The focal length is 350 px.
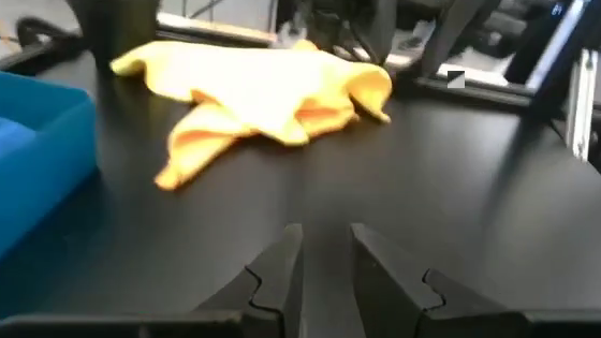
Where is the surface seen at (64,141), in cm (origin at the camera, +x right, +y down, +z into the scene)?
(-19.0, -2.3, 27.6)

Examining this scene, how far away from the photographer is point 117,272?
239mm

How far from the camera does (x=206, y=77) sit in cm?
43.1

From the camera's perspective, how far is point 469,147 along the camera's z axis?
45.9 cm

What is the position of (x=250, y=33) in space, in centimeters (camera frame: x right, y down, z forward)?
(-8.7, -23.4, 60.8)

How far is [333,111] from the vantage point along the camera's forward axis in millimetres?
447

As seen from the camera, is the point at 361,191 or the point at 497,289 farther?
the point at 361,191

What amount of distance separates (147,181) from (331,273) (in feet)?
0.617

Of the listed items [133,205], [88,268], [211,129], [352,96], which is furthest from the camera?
[352,96]

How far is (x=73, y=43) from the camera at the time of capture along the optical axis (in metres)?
0.525

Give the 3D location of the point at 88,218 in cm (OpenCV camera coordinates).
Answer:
(-17.2, 4.0, 27.7)

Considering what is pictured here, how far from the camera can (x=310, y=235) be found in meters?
0.293

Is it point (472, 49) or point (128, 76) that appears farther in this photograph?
point (128, 76)

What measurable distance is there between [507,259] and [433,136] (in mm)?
207

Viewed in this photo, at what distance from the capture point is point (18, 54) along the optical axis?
0.476 meters

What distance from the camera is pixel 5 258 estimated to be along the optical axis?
0.236 m

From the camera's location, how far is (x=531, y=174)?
42.4 cm

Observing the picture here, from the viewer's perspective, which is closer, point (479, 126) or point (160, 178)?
point (160, 178)

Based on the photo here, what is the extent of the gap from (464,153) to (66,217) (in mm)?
436

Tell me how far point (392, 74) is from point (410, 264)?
1.753 ft

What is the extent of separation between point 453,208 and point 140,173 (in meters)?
0.310

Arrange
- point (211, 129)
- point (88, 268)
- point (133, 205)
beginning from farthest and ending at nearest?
point (211, 129), point (133, 205), point (88, 268)

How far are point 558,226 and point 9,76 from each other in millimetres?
530
